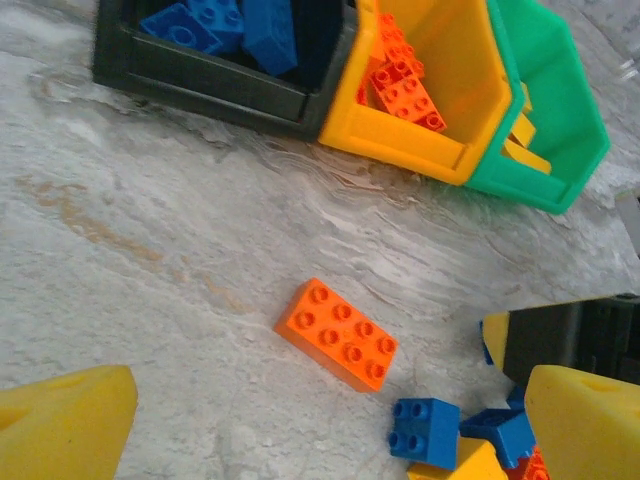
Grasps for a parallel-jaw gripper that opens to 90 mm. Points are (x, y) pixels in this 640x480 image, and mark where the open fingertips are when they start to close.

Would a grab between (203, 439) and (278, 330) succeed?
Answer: No

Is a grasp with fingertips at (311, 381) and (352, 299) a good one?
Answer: Yes

